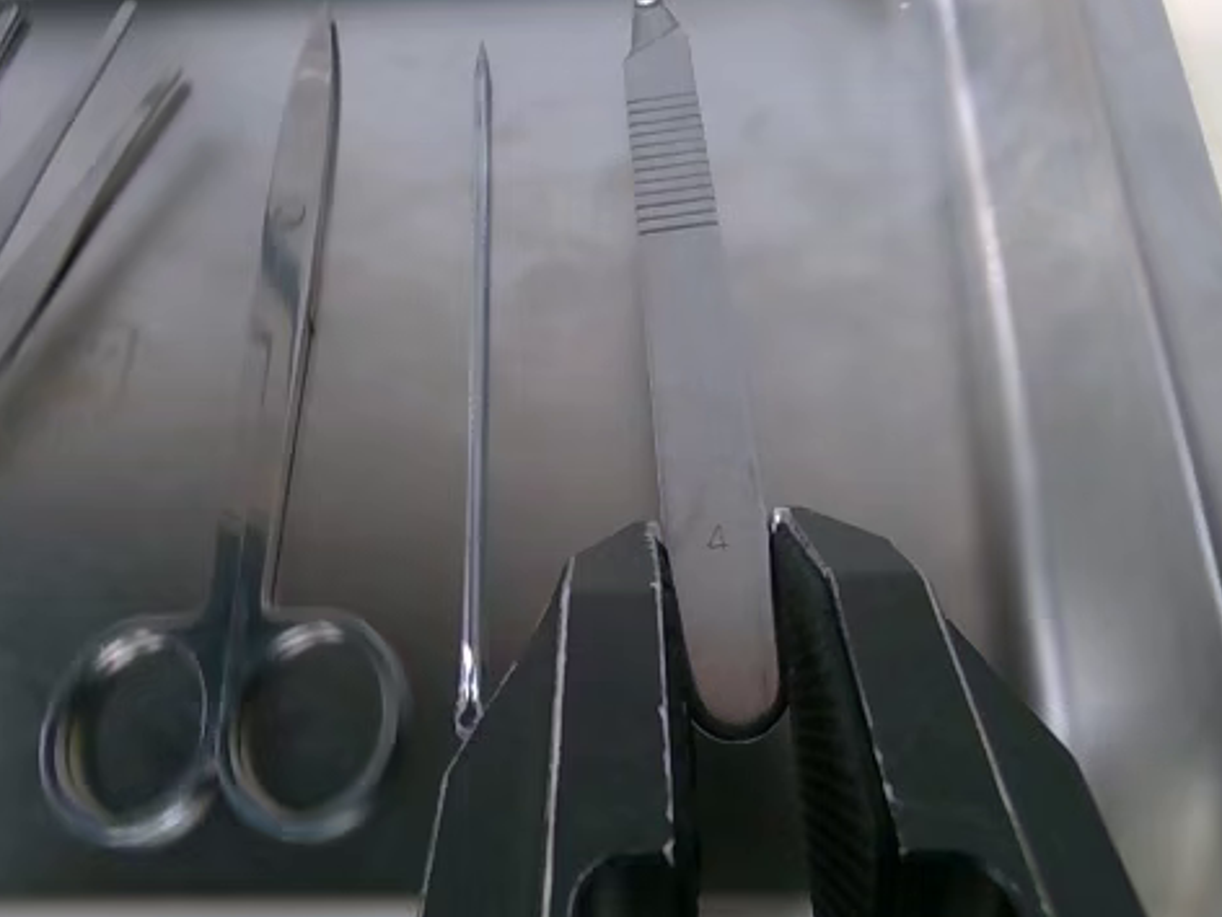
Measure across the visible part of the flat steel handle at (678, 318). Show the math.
Real span ≈ 1.1 cm
Opposite edges: (644, 323), (737, 312)
Apparent span = √((737 - 644)² + (323 - 312)²) = 94 px
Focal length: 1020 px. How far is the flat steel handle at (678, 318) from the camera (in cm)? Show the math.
Depth = focal length × real span / apparent span = 1020 × 1.1 / 94 = 11.9 cm
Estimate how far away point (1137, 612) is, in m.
0.105
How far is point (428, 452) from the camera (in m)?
0.128
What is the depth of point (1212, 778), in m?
0.094
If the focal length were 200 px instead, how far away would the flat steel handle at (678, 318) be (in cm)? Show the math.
Depth = focal length × real span / apparent span = 200 × 1.1 / 94 = 2.3 cm
